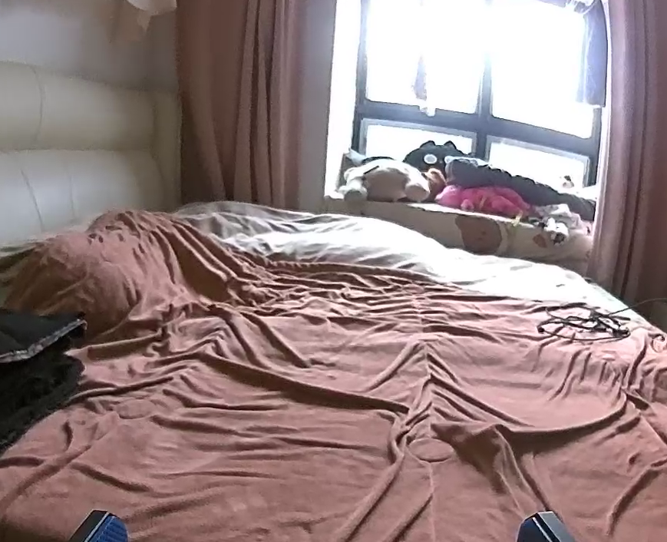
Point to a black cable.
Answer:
[583,325]

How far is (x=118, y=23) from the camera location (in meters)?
1.48

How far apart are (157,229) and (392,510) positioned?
95.8 cm

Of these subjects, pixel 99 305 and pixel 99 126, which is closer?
pixel 99 305

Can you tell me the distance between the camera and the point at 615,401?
2.281 ft

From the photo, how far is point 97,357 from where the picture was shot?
0.70m

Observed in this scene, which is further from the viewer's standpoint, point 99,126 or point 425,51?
point 425,51

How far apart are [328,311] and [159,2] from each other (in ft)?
4.42

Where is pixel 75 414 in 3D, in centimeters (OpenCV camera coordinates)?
(-33.1, 17.0, 51.6)

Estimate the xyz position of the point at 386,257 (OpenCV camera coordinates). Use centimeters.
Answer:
(15.1, -4.0, 135.3)

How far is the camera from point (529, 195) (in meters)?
2.06

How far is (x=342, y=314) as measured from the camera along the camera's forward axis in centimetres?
101.3

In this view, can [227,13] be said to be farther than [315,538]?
Yes

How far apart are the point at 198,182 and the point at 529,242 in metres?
1.42

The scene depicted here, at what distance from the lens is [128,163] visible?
1.58 meters

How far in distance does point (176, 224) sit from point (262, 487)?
96.7 centimetres

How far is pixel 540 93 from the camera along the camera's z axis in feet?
8.39

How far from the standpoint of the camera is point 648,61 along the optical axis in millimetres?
1553

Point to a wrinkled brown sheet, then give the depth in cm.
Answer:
[353, 427], 54.9 cm
